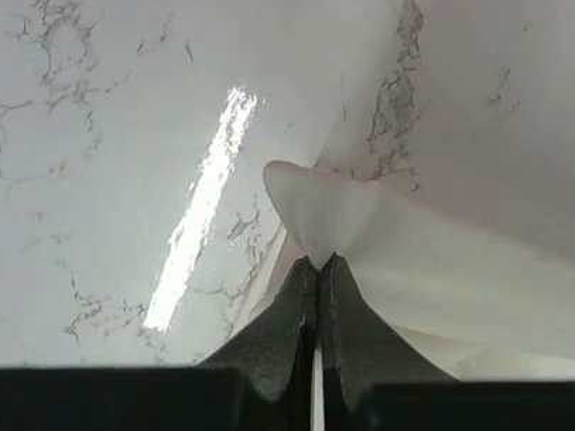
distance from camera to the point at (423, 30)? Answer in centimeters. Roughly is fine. 24 cm.
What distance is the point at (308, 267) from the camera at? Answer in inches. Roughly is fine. 5 in.
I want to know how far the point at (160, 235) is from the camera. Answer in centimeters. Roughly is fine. 26 cm.
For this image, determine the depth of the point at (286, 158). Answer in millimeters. 252 mm.
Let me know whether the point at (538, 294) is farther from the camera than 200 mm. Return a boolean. True
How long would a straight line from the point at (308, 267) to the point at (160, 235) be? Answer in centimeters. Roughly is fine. 14 cm.
